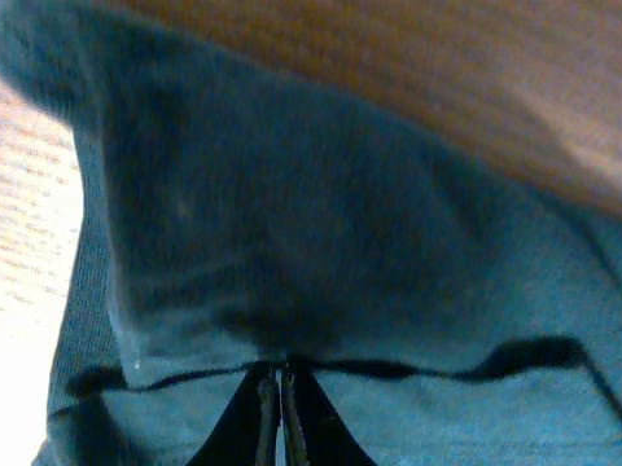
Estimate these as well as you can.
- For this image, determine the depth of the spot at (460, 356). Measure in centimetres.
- 10.9 cm
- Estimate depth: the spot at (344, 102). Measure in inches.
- 3.3 in
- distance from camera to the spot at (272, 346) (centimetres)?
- 10.3 cm
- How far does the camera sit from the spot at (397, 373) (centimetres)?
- 10.9 cm
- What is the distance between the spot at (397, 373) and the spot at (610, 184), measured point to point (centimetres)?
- 6.3 cm
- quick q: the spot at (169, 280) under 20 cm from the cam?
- yes
